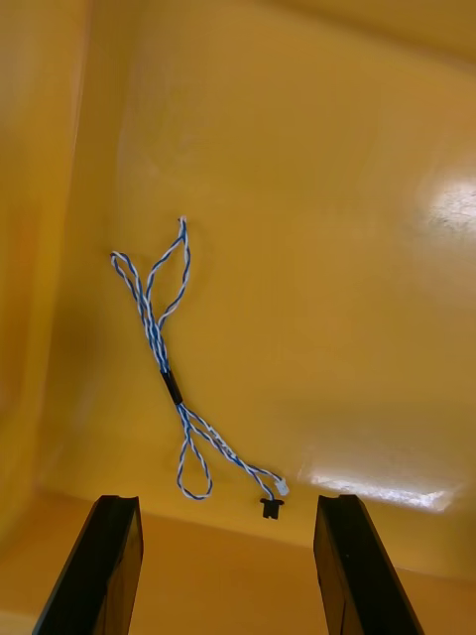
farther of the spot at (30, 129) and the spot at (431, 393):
The spot at (431, 393)
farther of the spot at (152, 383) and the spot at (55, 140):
The spot at (152, 383)
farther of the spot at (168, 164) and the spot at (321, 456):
The spot at (321, 456)
